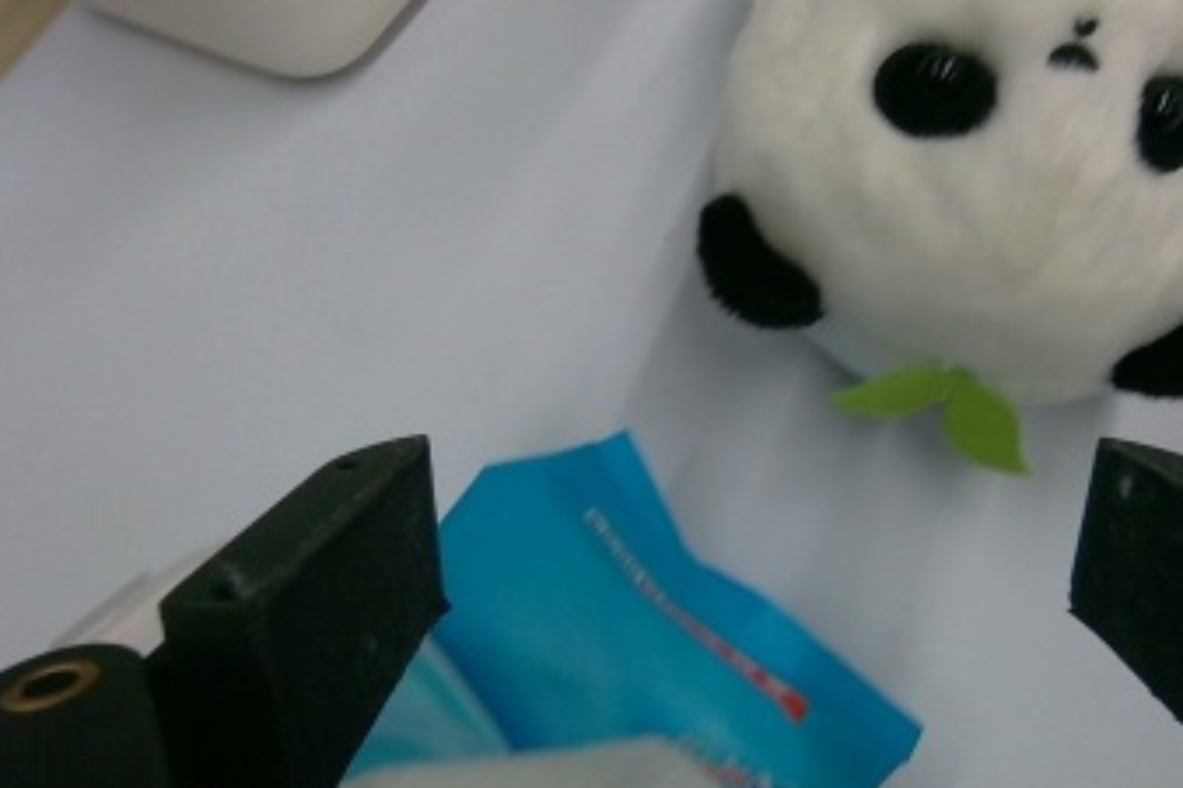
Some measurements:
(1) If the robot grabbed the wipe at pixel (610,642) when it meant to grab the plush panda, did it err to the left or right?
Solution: left
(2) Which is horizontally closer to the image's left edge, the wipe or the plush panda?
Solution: the wipe
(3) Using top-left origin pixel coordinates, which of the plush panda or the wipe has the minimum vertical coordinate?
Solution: the plush panda
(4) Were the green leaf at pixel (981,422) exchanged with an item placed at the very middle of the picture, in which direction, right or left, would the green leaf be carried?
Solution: left
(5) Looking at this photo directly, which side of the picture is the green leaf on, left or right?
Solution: right
